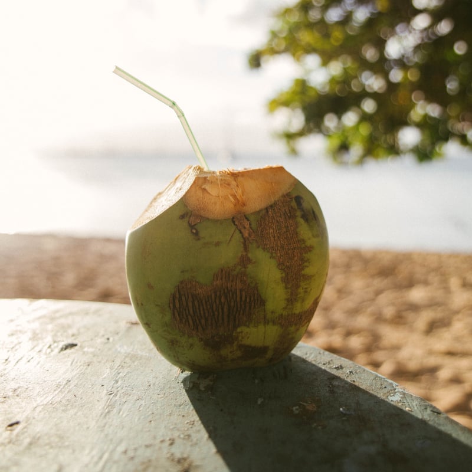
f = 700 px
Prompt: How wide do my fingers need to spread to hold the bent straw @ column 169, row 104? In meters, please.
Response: 0.005 meters

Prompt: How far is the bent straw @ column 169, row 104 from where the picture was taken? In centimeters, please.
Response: 58.7 centimeters

